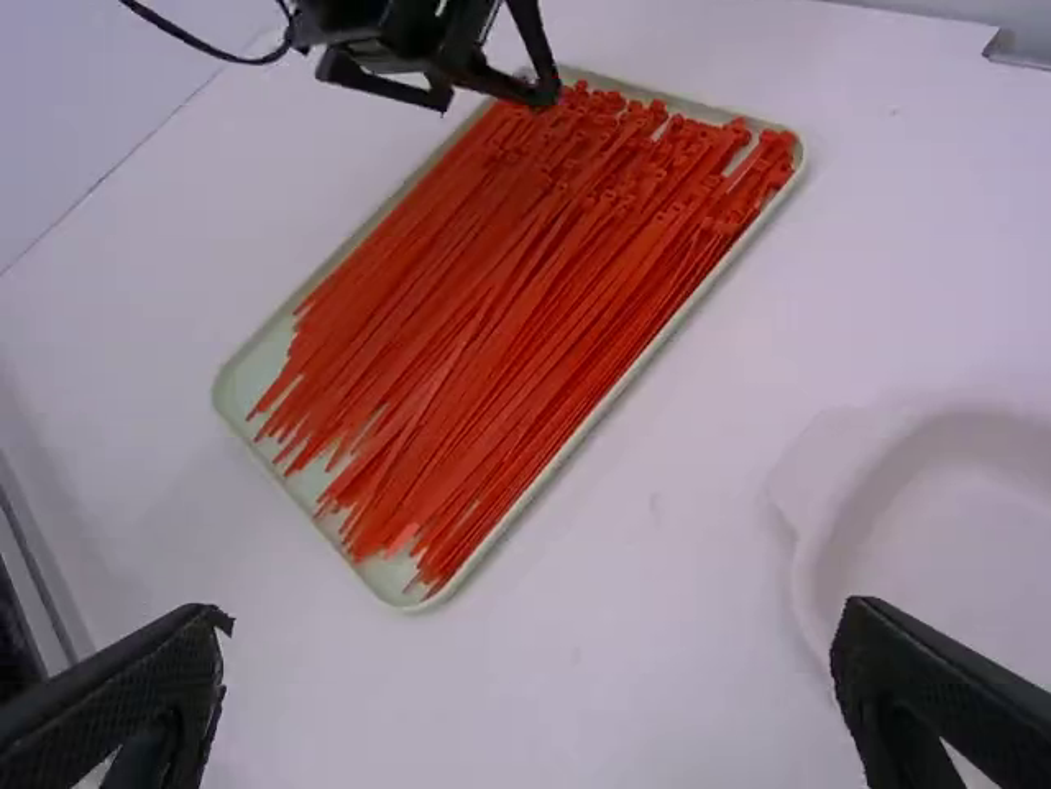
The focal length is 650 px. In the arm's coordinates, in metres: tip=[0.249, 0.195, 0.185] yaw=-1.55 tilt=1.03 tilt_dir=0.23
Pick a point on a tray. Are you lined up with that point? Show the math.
Tray: at (247, 377)
Going straight down, the gripper lands at: (701, 735)
Gap right in the picture ≈ -0.287 m
Gap up in the picture ≈ 0.236 m
Picture right, in the arm's axes = (cos(yaw), sin(yaw)) = (cos(-1.55), sin(-1.55)) = (0.021, -1.000)
Picture up, in the arm's axes = (-sin(yaw), cos(yaw)) = (1.000, 0.021)
Move = gap right × picture right + gap up × picture up = -0.287 × (0.021, -1.000) + 0.236 × (1.000, 0.021) = (0.230, 0.292) m
New position = tip + move = (0.249, 0.195) + (0.230, 0.292) = (0.479, 0.487) m
Distance to move = √(0.230² + 0.292²) = 0.372 m
Lined up (within 0.02 m)? 0.372 ≥ 0.02, so no
